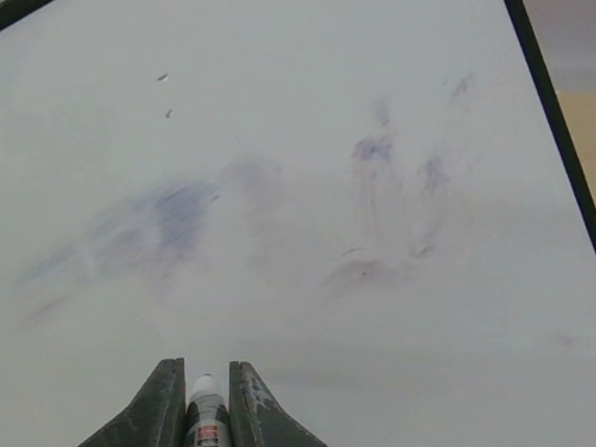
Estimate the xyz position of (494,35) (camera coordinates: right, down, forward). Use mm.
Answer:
(59, -57, 201)

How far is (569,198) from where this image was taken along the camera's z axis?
0.220 metres

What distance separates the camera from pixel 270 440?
0.091 metres

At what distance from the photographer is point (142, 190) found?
171mm

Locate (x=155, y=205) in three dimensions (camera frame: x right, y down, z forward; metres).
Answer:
(-0.041, -0.005, 0.172)

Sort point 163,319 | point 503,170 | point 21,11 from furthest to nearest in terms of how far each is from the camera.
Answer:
1. point 503,170
2. point 163,319
3. point 21,11

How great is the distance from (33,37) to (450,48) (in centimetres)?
12.2

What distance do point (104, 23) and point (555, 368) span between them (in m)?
0.191

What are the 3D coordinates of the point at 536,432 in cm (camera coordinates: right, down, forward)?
(8.7, 7.7, 23.1)

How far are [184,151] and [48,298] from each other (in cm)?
5.7

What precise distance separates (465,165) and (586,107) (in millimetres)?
255

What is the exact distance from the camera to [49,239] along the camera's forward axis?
163 millimetres

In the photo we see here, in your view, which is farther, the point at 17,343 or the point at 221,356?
the point at 221,356

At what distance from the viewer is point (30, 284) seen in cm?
16.2

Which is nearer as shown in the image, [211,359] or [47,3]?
[47,3]

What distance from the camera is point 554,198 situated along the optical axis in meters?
0.218

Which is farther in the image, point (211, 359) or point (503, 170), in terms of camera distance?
point (503, 170)

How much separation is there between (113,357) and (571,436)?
0.570 ft

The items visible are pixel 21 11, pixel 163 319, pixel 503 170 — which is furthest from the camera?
pixel 503 170

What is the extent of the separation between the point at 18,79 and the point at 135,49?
32mm

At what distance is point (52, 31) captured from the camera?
15.9cm

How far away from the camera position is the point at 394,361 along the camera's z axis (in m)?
0.205

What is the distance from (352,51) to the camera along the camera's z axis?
7.38 inches
